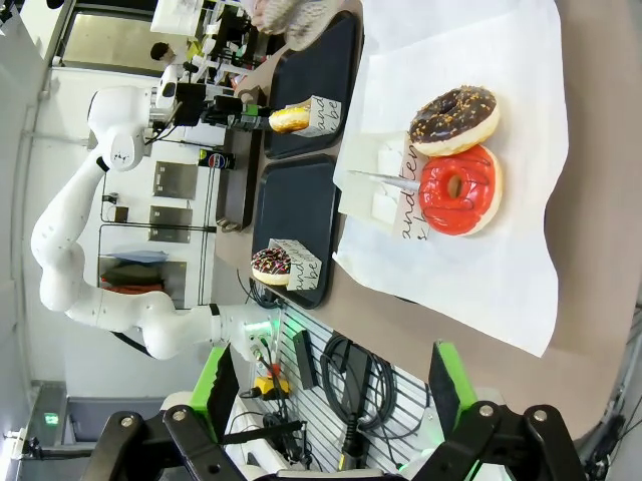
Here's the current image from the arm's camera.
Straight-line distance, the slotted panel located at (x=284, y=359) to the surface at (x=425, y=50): 0.89m.
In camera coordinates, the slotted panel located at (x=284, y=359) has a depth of 1.03m.
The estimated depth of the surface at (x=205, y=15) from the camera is 2.75m.
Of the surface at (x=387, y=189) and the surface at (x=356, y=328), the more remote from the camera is the surface at (x=356, y=328).
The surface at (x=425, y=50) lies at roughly 0.39m from the camera.
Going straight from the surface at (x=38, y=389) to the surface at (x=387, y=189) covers 4.66m.
